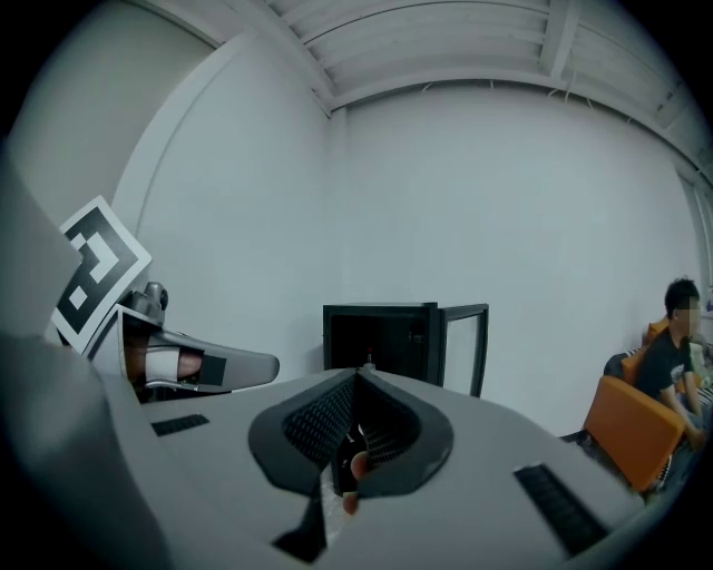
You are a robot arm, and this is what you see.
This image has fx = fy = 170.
Q1. Given the point at (x=313, y=305) and the fridge at (x=383, y=333), return the one closer to the camera.
A1. fridge at (x=383, y=333)

Q2. please estimate depth for the point at (x=375, y=284)
Report lengths in metres.
A2. 0.943

Q3. When you look at this photo, can you tell me which of the two, the point at (x=496, y=198) or the point at (x=235, y=197), is positioned farther away from the camera that took it?
A3. point at (x=496, y=198)

Q4. What's the depth of the point at (x=224, y=357) in this frame in metres?
A4. 0.089

Q5. Which is the more faraway one, the point at (x=425, y=143) or the point at (x=357, y=131)?
A5. point at (x=357, y=131)

Q6. Estimate the true distance between the fridge at (x=383, y=333) and the point at (x=357, y=131). Report lengths in metres.
A6. 1.485

